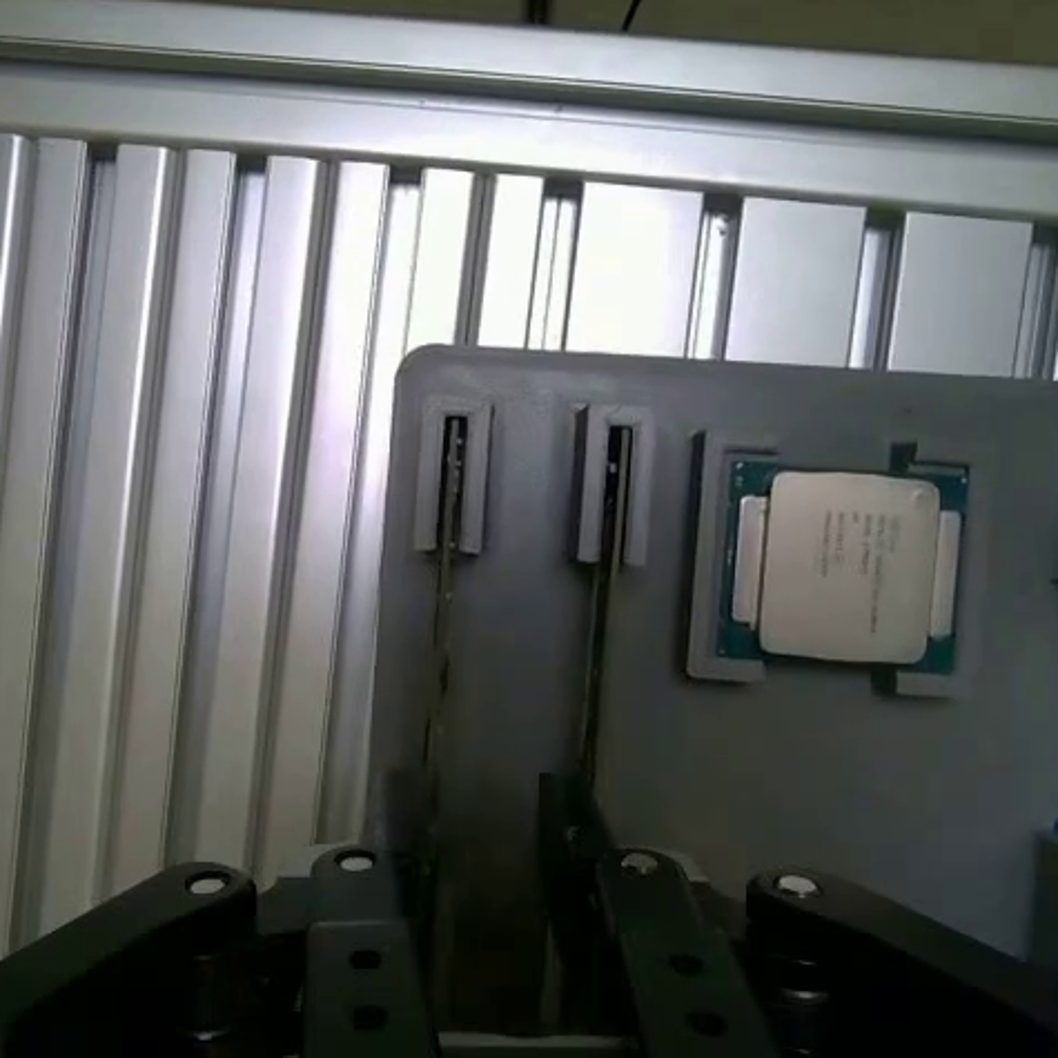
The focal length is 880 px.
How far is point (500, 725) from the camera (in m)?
0.213
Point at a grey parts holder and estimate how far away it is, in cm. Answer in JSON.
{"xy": [914, 785], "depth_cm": 20.8}
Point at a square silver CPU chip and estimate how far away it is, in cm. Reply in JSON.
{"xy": [849, 544], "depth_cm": 19.5}
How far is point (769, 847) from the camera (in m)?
0.212
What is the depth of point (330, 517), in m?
0.229
